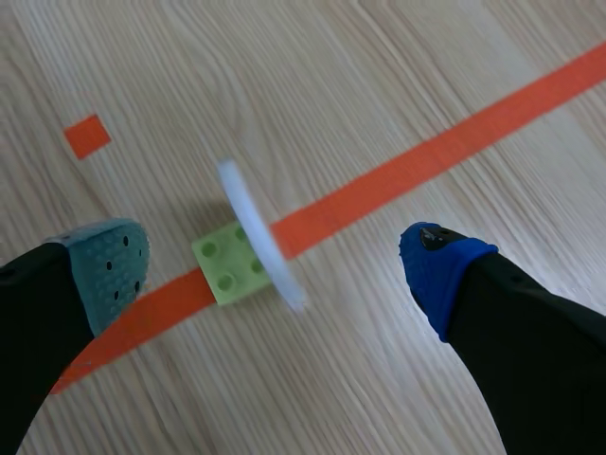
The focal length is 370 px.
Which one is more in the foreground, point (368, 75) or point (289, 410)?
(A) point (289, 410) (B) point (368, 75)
A
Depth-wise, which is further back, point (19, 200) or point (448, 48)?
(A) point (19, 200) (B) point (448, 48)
B
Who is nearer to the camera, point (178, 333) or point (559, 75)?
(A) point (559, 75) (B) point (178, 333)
B
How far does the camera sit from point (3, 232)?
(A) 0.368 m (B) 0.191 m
B
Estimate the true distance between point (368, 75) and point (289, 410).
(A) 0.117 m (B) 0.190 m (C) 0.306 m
B
